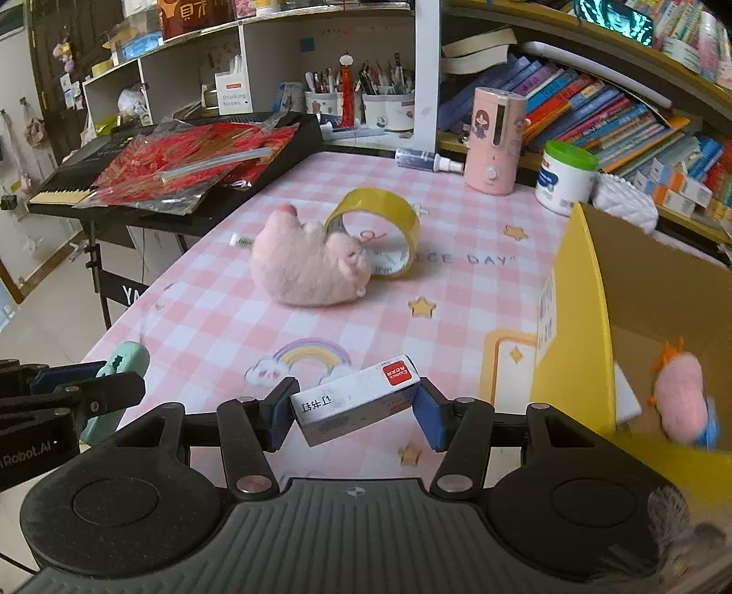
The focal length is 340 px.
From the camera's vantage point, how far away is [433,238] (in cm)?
41.1

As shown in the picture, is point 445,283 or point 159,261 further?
point 159,261

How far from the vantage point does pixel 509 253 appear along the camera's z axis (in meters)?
0.388

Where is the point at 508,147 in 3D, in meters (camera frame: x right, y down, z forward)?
(0.237, -0.238, 0.446)

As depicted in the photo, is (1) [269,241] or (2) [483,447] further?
(1) [269,241]

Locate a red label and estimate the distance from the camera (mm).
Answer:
(397, 372), 131 mm

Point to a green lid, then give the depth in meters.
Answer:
[573, 155], 0.432 meters

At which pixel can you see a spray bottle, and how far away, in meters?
[425, 159], 0.552 meters

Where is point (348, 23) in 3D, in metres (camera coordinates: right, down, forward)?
(-0.011, -0.742, 0.684)

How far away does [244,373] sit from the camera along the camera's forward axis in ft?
0.902

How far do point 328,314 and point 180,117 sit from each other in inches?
36.91

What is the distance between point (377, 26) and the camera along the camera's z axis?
0.666 meters

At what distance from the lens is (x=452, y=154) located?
0.584 metres

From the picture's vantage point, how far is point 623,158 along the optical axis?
476 mm

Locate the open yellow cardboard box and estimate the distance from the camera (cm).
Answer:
(582, 320), 17.6 cm

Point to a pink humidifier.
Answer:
[496,140]

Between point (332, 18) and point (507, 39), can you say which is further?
point (332, 18)

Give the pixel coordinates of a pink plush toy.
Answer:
(681, 397)

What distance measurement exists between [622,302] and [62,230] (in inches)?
112.51

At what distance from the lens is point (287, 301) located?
0.313m

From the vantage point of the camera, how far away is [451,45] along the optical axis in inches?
18.59

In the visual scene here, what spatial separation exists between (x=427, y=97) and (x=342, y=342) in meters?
0.467

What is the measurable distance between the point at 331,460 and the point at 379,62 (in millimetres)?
884
